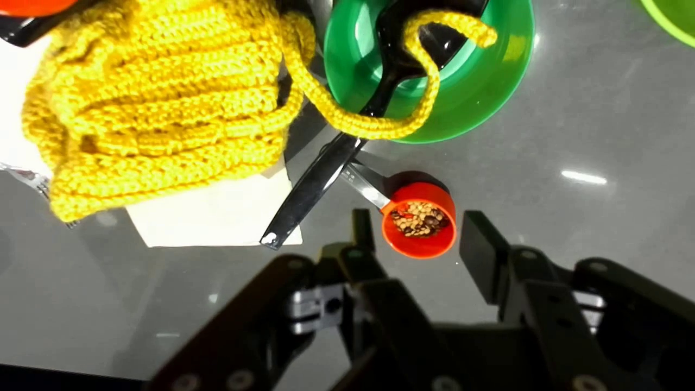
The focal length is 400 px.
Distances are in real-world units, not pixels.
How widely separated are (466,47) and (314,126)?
126mm

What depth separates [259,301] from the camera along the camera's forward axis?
10.1cm

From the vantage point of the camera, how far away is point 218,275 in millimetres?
458

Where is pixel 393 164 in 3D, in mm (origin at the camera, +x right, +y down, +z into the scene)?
(39, -28, 344)

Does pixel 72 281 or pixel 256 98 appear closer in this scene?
pixel 256 98

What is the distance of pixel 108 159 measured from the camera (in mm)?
245

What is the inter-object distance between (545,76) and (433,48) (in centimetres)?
9.8

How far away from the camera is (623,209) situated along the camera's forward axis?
37.1cm

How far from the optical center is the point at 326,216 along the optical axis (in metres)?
0.39

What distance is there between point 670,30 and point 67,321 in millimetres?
684

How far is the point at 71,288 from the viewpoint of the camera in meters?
0.49

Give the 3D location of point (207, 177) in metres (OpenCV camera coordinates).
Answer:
(-0.098, -0.013, 0.277)

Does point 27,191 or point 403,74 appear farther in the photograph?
point 27,191

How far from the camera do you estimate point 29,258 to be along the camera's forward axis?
450 mm

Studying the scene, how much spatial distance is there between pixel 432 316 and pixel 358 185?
0.24 m

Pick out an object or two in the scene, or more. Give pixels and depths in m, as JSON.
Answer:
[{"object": "cloth", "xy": [179, 108], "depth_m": 0.256}, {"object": "small green bowl", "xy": [478, 108], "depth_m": 0.263}]

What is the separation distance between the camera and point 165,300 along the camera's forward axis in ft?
1.63
